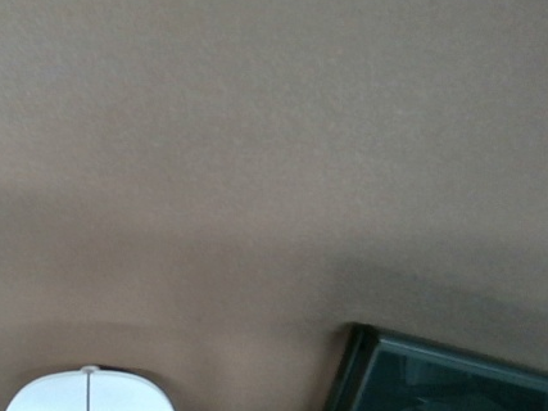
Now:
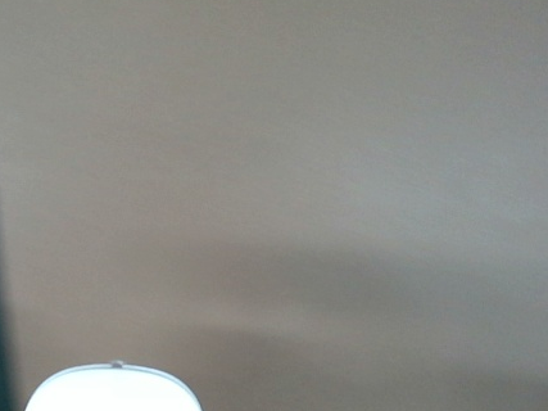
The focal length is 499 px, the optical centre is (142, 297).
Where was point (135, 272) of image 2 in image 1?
out of view
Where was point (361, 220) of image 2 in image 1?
out of view
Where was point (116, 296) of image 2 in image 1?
out of view
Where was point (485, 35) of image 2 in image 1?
out of view
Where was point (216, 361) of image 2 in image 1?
out of view
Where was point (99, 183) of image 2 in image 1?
out of view
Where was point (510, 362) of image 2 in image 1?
out of view
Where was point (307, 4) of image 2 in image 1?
out of view
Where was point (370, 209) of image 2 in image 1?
out of view
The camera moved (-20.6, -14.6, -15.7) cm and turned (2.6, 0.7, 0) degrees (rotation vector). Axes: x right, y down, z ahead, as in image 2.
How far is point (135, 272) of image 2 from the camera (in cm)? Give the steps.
Same point in image 1: out of view, so can't triangulate
Estimated depth ≈ 27.4 cm
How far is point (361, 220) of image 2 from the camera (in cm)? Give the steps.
Same point in image 1: out of view, so can't triangulate
Estimated depth ≈ 27.1 cm
